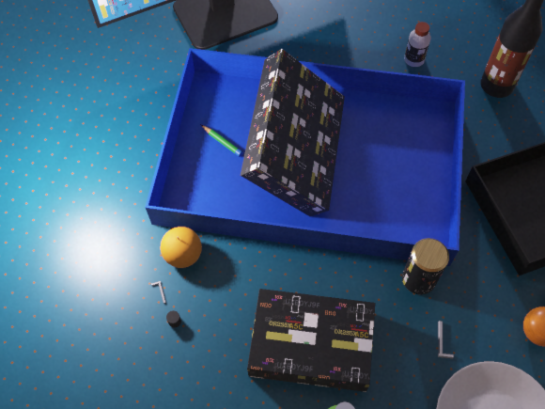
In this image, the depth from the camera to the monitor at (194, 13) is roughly 163 centimeters.
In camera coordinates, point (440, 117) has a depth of 149 centimeters.
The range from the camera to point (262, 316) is 122 centimeters.
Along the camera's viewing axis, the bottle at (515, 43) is 136 centimeters out.
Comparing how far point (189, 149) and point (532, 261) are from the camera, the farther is point (189, 149).
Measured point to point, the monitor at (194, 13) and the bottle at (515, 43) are 74 centimeters apart.
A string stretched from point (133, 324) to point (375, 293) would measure 46 centimeters.
